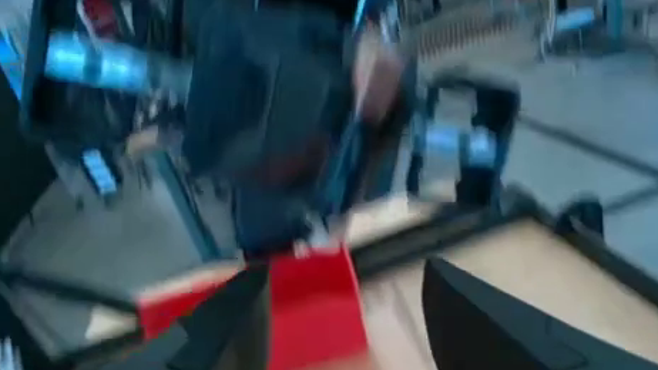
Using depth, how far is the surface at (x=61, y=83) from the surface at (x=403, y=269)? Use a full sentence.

The real-world distance between the surface at (x=61, y=83) and the surface at (x=403, y=269) is approximately 0.56 m.

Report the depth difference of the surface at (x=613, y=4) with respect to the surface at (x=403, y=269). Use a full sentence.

Along the optical axis, the surface at (x=613, y=4) is offset behind the surface at (x=403, y=269) by 2.81 m.

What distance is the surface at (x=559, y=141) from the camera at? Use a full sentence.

The surface at (x=559, y=141) appears at a camera distance of 2.59 m.

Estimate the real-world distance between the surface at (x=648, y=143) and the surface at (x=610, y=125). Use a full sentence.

The real-world distance between the surface at (x=648, y=143) and the surface at (x=610, y=125) is approximately 0.29 m.

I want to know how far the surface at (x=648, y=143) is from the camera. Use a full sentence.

Measured from the camera, the surface at (x=648, y=143) is 2.32 m away.

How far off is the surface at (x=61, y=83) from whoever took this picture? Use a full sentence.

The surface at (x=61, y=83) lies at roughly 0.16 m from the camera.

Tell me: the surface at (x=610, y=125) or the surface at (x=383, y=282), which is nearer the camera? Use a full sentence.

Comparing how far the surface at (x=610, y=125) and the surface at (x=383, y=282) are from the camera, the nearer is the surface at (x=383, y=282).

